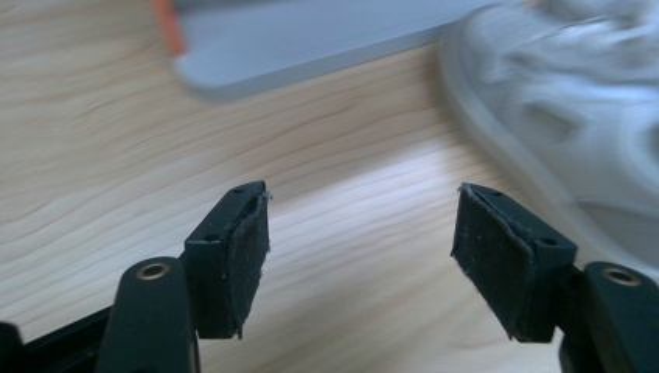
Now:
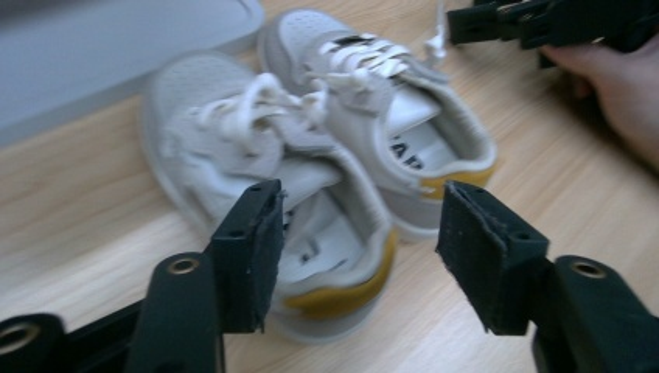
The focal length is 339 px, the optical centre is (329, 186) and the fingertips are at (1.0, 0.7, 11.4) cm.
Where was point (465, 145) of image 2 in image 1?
out of view
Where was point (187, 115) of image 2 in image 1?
[533, 40]
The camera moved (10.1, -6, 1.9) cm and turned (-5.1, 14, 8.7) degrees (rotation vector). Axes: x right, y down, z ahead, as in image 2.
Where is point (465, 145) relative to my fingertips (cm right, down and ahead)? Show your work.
In image 1: out of view, so can't triangulate
Depth ≈ 17.9 cm
Right of the camera = (x − centre x) × depth ÷ focal length = (465 − 329) × 17.9 ÷ 339 = 7.2 cm
Down from the camera = (y − centre y) × depth ÷ focal length = (145 − 186) × 17.9 ÷ 339 = -2.2 cm
Offset = (right, down, depth) − fingertips = (7.2, -2.2, 17.9) − (1.0, 0.7, 11.4) = (6.2, -2.9, 6.5) cm
Would closing now pinch that exact spot? no
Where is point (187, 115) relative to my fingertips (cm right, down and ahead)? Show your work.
In image 1: (533, 40)
Lens distortion: small
Corrected for the turn = (533, 40) rotated by (5.1, -14, -8.7) degrees = (415, -2)
Disparity in x = 415 − 187 = 228 px
Pixels from centre = 415 − 329 = 86 px
Depth = (focal length × move right − pixels from centre × move ahead) ÷ disparity = (339 × 10.1 − 86 × 1.9) ÷ 228 = (3423.9 − 163.4) ÷ 228 = 3260.5 ÷ 228 = 14.3 cm
Right of the camera = (x − centre x) × depth ÷ focal length = (187 − 329) × 14.3 ÷ 339 = -6.0 cm
Down from the camera = (y − centre y) × depth ÷ focal length = (115 − 186) × 14.3 ÷ 339 = -3.0 cm
Offset = (right, down, depth) − fingertips = (-6.0, -3.0, 14.3) − (1.0, 0.7, 11.4) = (-7.0, -3.7, 2.9) cm
Would closing now pinch that exact spot? no
